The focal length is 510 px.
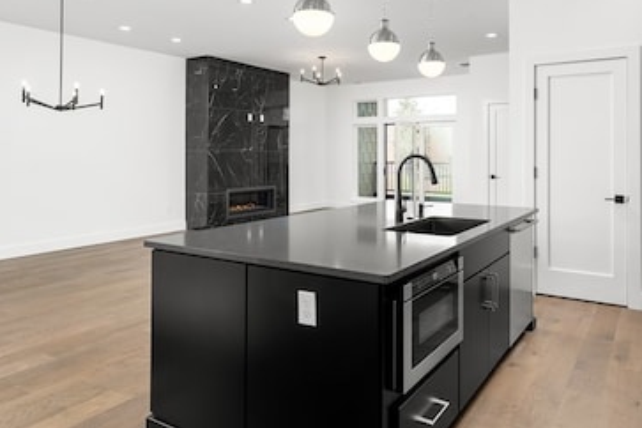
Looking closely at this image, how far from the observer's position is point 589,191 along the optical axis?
410cm

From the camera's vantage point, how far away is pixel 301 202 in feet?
35.1

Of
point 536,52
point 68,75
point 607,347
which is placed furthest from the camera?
point 68,75

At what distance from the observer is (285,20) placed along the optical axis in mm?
5906

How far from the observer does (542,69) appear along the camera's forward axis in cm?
419

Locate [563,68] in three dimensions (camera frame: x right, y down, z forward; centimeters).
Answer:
(208, -125, 408)

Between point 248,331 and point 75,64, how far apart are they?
6207 mm

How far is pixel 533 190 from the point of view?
435 centimetres

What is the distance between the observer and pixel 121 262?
6176 mm

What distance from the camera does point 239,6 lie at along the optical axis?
5.35 metres

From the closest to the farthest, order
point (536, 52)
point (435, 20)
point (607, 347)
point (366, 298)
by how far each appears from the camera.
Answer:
1. point (366, 298)
2. point (607, 347)
3. point (536, 52)
4. point (435, 20)

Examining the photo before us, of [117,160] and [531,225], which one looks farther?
[117,160]

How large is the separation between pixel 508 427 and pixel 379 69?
7601 millimetres

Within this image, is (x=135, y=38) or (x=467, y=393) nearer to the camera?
(x=467, y=393)

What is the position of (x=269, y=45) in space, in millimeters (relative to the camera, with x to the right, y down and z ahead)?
(-732, -2475, 7255)

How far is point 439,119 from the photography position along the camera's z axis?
385 inches

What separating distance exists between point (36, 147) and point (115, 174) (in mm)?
1158

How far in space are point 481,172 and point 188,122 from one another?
4797 mm

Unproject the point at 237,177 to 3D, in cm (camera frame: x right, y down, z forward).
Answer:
(-139, -66, 882)

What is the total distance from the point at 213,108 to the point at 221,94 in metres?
0.31

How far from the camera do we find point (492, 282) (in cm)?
270

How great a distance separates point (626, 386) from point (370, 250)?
1788 mm

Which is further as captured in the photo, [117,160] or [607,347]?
[117,160]
